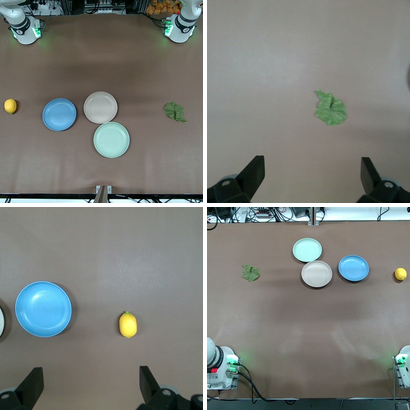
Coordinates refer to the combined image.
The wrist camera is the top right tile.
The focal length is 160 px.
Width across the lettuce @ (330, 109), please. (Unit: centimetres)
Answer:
about 10.7 cm
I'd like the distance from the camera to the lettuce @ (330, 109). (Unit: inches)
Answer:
about 24.0 in
